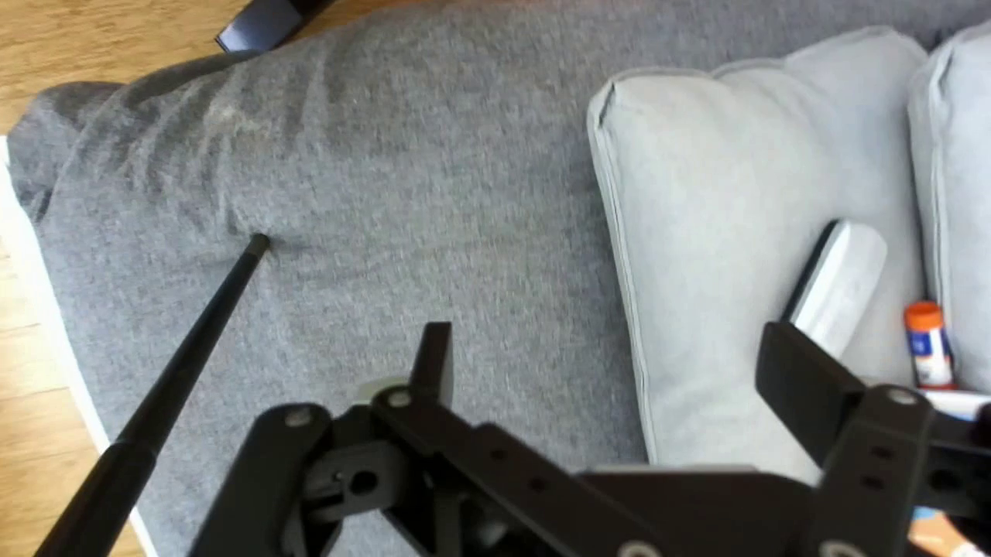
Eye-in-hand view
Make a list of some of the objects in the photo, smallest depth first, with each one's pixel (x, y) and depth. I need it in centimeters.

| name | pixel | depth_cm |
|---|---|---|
| light gray pillow | [950, 104] | 47.2 |
| light gray pillow | [718, 188] | 49.0 |
| glue stick | [929, 348] | 54.0 |

